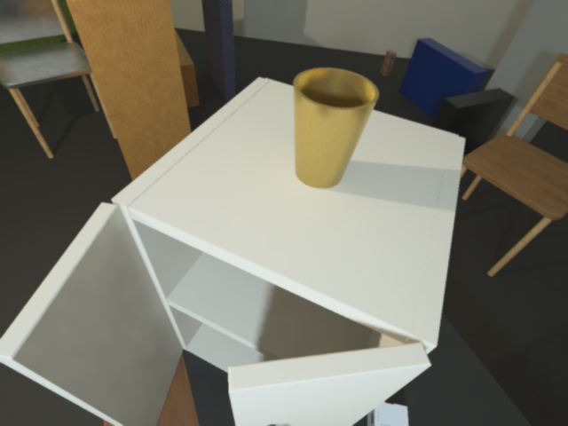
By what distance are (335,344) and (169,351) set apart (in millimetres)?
237

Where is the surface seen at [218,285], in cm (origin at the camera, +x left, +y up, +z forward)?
(8.1, -8.9, 39.8)

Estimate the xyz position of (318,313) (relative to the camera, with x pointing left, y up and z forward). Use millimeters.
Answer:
(-41, -120, 383)

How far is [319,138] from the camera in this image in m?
0.246

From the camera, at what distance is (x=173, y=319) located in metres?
0.427

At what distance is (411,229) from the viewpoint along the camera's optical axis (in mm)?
268

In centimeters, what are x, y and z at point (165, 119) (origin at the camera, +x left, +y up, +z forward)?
(56.5, 44.6, 153.7)

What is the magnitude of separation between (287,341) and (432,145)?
26.9cm

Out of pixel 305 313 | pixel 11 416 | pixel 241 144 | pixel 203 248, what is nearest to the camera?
pixel 203 248

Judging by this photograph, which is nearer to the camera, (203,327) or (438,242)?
(438,242)

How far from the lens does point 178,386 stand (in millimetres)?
479

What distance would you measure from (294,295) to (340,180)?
17.0 centimetres

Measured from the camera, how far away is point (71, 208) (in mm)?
1689

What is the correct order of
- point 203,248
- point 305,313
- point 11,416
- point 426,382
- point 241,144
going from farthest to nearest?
1. point 11,416
2. point 426,382
3. point 305,313
4. point 241,144
5. point 203,248

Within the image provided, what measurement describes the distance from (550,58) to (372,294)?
7.740 feet

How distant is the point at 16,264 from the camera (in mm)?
1452

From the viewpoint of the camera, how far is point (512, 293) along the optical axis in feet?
5.063

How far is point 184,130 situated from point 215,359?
1354 mm

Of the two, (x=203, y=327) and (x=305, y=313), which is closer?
(x=305, y=313)

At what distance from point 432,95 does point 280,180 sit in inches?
104.25

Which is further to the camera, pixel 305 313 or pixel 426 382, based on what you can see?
pixel 426 382

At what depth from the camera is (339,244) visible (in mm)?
252

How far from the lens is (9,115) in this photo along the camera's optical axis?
7.151 feet
